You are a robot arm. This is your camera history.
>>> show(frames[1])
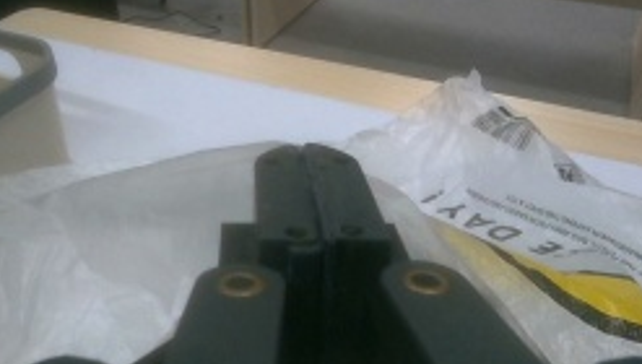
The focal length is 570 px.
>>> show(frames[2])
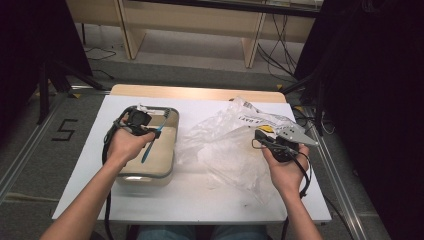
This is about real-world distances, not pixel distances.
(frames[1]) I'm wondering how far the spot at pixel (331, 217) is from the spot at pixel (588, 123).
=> 452mm
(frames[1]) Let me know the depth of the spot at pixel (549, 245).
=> 337mm
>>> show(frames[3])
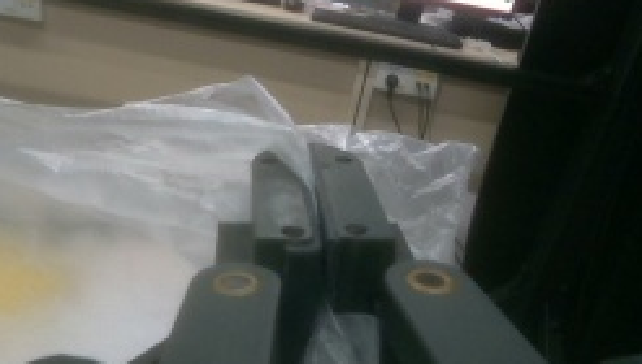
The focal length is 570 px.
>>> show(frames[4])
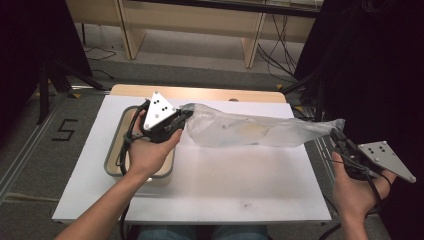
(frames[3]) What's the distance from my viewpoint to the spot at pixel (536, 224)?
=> 1382mm
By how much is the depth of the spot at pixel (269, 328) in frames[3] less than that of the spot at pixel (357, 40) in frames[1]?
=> 2014mm
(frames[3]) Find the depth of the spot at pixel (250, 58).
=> 1672mm
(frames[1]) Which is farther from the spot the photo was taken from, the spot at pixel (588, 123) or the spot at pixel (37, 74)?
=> The spot at pixel (588, 123)
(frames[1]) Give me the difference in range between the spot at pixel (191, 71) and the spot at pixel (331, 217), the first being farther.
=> 416mm
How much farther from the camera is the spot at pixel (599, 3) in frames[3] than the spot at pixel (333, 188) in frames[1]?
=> 1082mm
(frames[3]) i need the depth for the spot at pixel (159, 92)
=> 1716mm
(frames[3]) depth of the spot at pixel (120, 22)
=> 1618mm
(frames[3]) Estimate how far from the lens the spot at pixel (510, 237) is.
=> 1428mm
